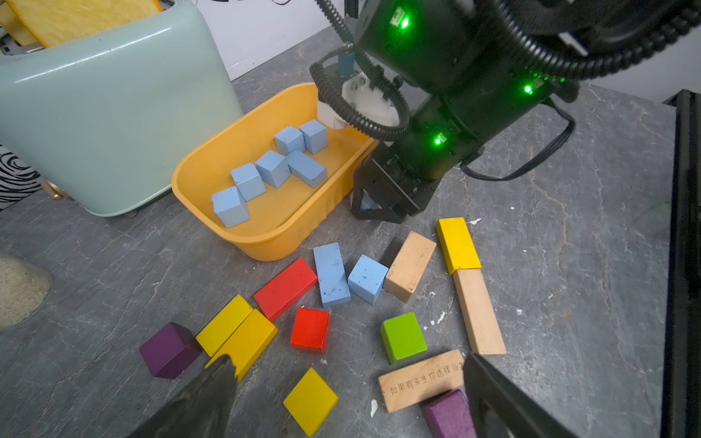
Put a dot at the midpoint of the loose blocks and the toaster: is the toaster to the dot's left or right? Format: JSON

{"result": "left"}

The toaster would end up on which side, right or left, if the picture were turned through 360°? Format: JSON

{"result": "left"}

